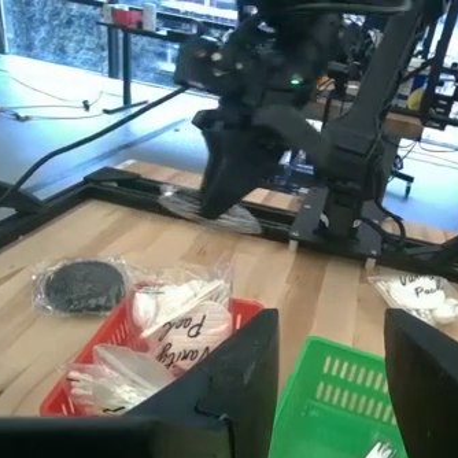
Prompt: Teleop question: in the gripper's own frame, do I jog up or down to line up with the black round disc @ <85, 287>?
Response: For pointing at the black round disc @ <85, 287>, the required vertical shift in the gripper's frame is down.

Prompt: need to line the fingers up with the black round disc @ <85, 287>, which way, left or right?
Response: The lateral correction needed for the black round disc @ <85, 287> is to the left.

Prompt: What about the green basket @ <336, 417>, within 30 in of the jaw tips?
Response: yes

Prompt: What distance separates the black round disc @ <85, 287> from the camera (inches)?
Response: Relative to the camera, the black round disc @ <85, 287> sits at a depth of 17.5 in.

